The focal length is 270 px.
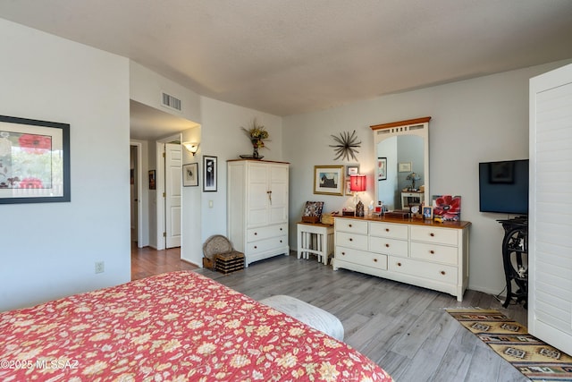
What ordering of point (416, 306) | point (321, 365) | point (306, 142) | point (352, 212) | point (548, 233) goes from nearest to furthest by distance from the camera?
point (321, 365) < point (548, 233) < point (416, 306) < point (352, 212) < point (306, 142)

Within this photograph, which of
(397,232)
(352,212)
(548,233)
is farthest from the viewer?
(352,212)

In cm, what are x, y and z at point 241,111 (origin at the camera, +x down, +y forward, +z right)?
(-135, 456, -75)

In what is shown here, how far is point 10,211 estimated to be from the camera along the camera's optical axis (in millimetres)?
2168

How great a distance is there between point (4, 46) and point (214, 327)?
2757mm

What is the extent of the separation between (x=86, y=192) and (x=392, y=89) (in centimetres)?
377

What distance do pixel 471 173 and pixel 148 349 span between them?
12.0ft

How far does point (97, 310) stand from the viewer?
1363mm

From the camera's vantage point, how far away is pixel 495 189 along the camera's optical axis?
9.69 feet

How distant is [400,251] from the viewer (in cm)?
334

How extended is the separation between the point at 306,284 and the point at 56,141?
3.00 meters

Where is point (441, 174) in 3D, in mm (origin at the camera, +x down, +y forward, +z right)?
(-209, 3486, 2011)

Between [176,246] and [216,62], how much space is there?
3831mm

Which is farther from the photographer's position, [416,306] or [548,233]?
[416,306]

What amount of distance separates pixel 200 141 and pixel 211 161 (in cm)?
33

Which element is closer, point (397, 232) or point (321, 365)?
point (321, 365)

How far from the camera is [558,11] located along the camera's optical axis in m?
1.97

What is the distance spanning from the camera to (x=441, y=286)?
3051 millimetres

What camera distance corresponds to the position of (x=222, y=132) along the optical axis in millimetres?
4293

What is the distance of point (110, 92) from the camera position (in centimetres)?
271

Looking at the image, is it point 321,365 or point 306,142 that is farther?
point 306,142

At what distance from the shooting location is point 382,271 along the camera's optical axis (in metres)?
3.50

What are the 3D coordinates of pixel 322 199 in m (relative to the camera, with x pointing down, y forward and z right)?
(0.14, 4.74, 0.64)
